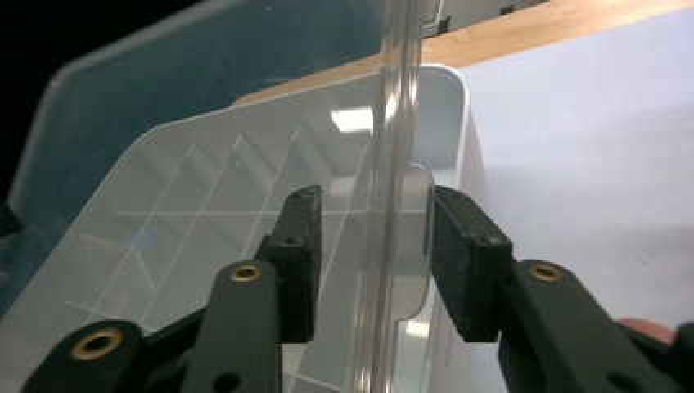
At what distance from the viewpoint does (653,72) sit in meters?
0.21

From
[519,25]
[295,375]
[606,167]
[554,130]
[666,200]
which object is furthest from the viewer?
[519,25]

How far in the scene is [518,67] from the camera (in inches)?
10.46

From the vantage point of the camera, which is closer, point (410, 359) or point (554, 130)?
point (410, 359)

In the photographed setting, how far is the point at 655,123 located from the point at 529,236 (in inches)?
3.68

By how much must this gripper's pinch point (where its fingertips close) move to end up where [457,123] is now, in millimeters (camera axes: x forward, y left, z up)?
(87, -54, 47)

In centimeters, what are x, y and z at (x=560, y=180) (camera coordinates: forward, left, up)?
(20.0, -12.2, 0.9)

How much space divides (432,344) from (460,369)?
5.2 cm

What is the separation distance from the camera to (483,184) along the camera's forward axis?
0.20 meters

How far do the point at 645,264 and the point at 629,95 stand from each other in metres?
0.11

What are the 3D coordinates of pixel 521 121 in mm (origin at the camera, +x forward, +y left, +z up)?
(236, -117, 49)

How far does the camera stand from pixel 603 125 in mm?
207

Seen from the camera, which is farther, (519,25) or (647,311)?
(519,25)

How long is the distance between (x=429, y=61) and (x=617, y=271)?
249 millimetres

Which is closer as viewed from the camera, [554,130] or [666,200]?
[666,200]

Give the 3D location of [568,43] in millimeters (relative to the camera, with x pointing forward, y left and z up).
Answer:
(256, -162, 111)

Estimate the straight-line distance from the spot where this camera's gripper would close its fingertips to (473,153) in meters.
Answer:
0.08

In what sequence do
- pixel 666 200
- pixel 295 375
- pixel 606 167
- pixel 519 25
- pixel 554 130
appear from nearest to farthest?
pixel 295 375 < pixel 666 200 < pixel 606 167 < pixel 554 130 < pixel 519 25

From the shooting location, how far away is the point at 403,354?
0.19 meters

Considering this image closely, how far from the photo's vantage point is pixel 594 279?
0.17 m

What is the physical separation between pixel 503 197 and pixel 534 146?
4.1 cm

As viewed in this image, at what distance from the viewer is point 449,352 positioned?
126 millimetres

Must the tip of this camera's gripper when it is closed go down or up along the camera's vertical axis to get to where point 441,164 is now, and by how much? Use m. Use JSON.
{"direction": "up", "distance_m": 0.028}

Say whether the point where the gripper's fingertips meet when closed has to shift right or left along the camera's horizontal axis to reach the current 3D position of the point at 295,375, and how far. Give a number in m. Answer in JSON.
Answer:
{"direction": "left", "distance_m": 0.029}

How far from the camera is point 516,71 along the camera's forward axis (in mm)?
265

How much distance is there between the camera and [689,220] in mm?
161

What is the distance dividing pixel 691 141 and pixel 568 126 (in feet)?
0.18
